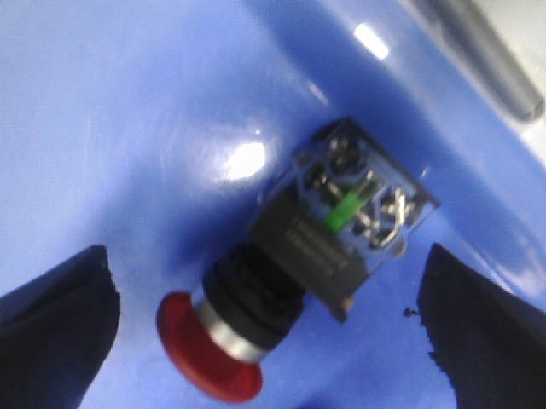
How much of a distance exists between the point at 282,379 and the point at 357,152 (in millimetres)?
82

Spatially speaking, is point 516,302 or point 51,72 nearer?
point 516,302

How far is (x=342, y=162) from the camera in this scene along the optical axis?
0.098 metres

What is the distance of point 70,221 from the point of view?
0.132 m

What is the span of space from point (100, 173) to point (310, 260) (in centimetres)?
7.2

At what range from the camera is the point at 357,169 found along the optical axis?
0.319 ft

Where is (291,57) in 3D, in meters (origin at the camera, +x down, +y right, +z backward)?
(-0.036, 0.005, -0.117)

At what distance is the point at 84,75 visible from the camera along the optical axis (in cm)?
12.4

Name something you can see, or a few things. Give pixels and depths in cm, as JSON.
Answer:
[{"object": "button", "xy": [282, 282], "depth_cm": 10.5}, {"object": "blue tray", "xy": [128, 111], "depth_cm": 12.6}]

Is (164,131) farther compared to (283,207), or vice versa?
(164,131)

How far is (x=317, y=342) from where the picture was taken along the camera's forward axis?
0.134 meters

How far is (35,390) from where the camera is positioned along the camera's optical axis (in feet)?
0.253

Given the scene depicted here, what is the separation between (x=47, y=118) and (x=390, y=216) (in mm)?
103

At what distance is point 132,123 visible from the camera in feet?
0.414

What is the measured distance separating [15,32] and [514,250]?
0.150 metres

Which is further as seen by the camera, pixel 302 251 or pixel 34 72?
pixel 34 72

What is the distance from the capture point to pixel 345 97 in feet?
0.373

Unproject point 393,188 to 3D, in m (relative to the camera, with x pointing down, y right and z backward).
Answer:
(0.000, 0.028, -0.098)
